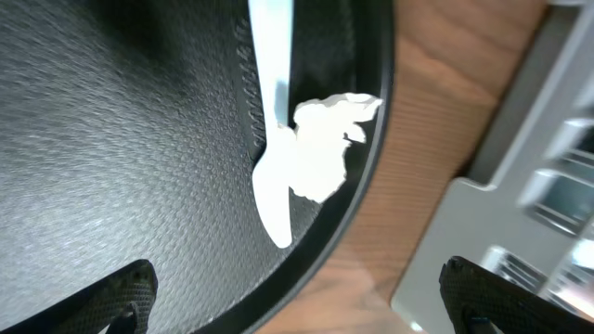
Q1. left or right of the gripper, the pebbled round black tray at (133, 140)? Format: JSON
A1. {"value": "left"}

Q2. Suppose you drive the end effector forward by 3 cm. Would you still come up short of the pebbled round black tray? Format: JSON
A2. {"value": true}

